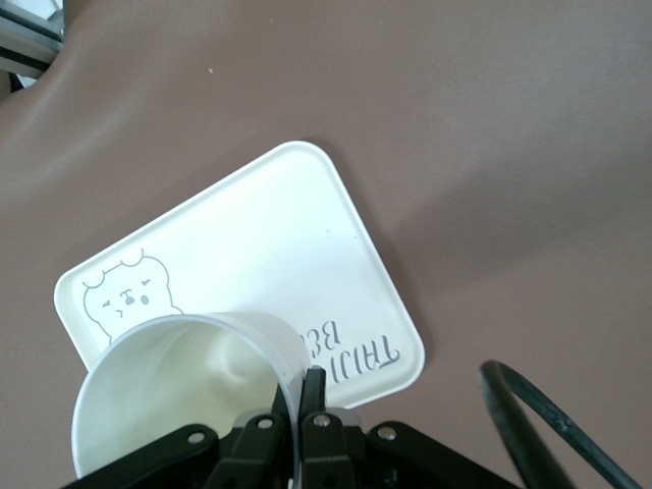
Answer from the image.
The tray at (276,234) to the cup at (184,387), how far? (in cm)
16.7 centimetres
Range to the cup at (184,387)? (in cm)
19.1 centimetres
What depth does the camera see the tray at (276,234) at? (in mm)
336 millimetres
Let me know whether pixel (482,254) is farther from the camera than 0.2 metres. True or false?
True
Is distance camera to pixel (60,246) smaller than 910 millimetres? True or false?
True
